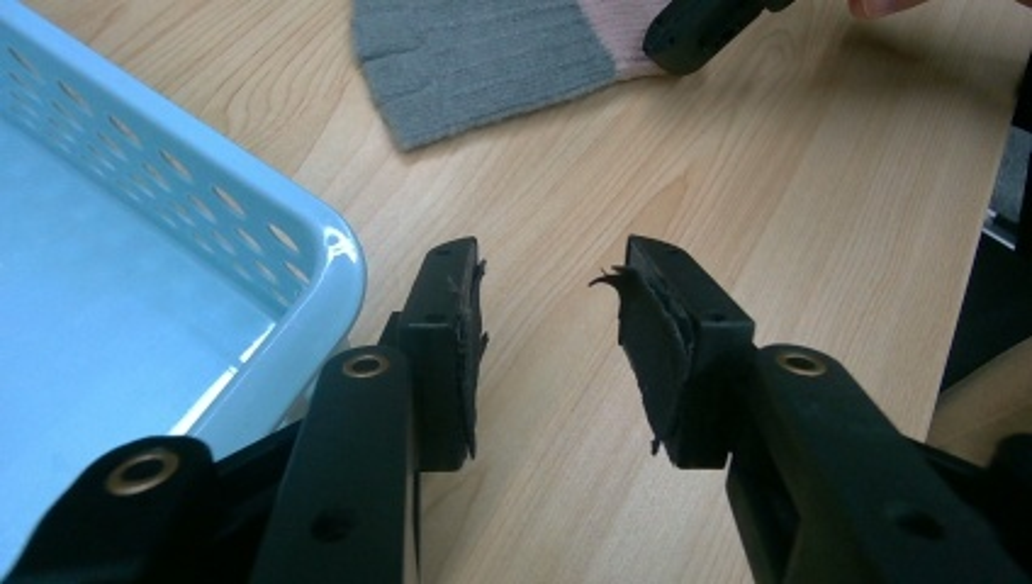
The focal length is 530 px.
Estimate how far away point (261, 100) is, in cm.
20.8
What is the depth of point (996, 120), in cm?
26.1
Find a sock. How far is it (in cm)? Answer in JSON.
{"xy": [470, 62], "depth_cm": 22.6}
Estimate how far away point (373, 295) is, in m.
0.181
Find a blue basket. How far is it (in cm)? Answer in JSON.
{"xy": [183, 266], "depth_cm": 17.4}
